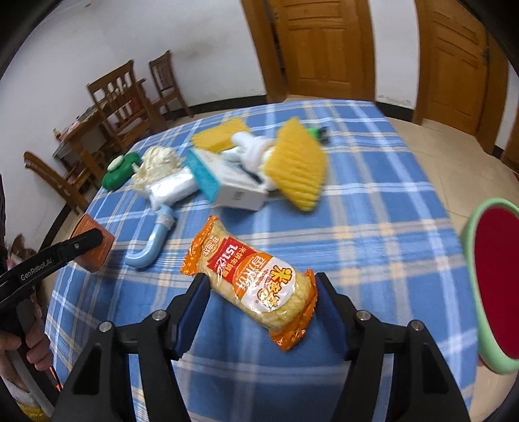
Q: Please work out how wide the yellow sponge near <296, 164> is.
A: 55 mm
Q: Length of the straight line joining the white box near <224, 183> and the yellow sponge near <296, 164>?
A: 58 mm
